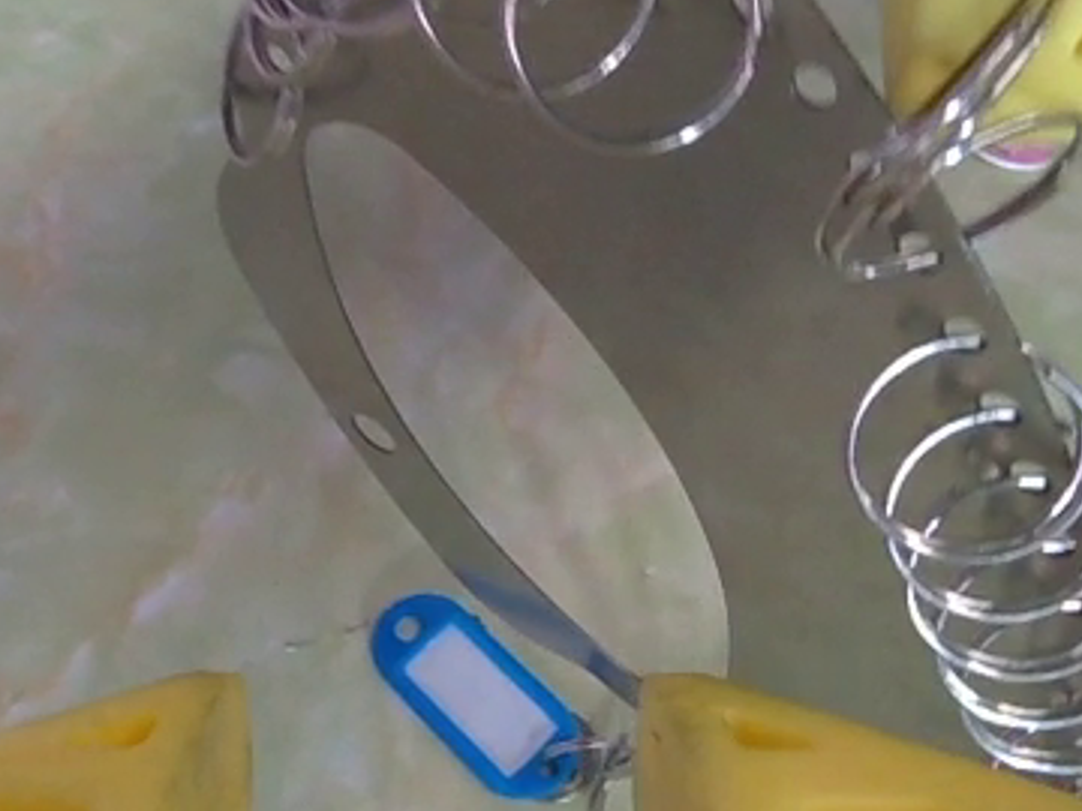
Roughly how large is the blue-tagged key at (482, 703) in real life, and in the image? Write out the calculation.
True size ≈ 5.2 cm
Edge pixels: (382, 616), (579, 788)
Apparent size = √((579 − 382)² + (788 − 616)²) = 262 px
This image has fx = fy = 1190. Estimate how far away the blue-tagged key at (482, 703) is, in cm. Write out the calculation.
Distance from the camera = focal length × true size ÷ apparent size = 1190 × 5.2 ÷ 262 = 23.6 cm
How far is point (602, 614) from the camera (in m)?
0.252
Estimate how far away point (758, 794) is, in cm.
7.1
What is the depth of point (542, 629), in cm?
23.7
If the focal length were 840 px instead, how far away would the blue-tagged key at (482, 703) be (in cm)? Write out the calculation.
Distance from the camera = focal length × true size ÷ apparent size = 840 × 5.2 ÷ 262 = 16.7 cm
